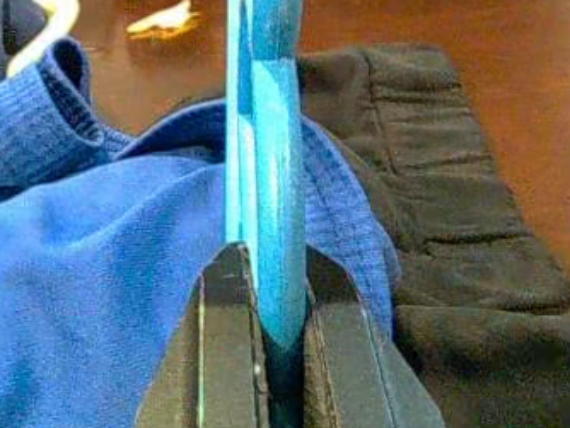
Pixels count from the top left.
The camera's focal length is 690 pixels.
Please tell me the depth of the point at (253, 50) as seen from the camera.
Estimated at 8.8 centimeters.

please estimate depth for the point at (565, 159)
Somewhere near 29.7 centimeters.

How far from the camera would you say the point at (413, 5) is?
It's roughly 47.1 centimeters from the lens.

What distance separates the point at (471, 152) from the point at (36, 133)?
About 18.2 centimeters, straight-line.

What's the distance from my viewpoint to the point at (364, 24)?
About 46.6 centimeters.

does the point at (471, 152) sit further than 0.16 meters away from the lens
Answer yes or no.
yes

